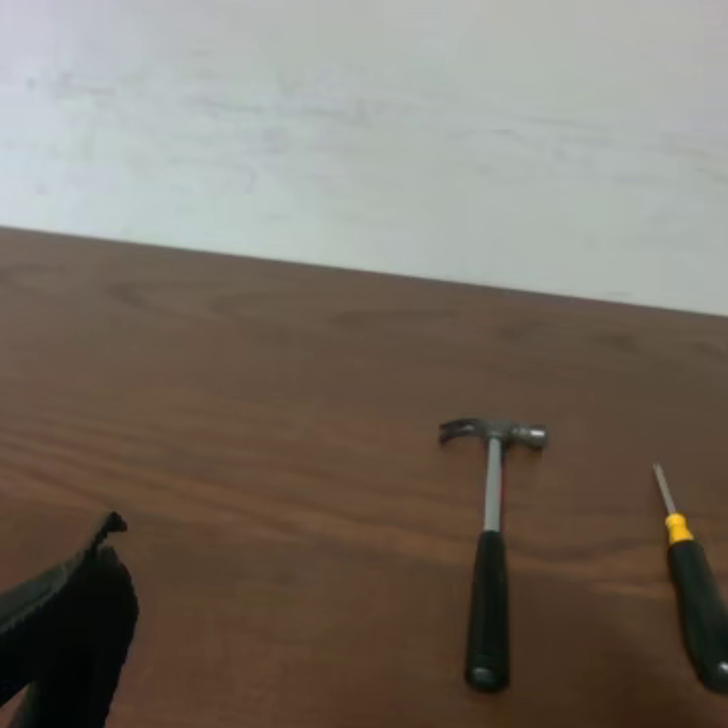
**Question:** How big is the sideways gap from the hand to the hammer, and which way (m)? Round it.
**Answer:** Right 0.04 meters

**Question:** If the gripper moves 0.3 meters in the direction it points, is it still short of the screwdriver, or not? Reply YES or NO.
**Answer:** NO

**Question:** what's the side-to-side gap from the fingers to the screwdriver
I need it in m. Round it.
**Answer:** Right 0.12 meters

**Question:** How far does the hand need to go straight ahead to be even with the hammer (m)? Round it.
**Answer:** 0.28 meters

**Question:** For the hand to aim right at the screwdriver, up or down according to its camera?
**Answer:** Down

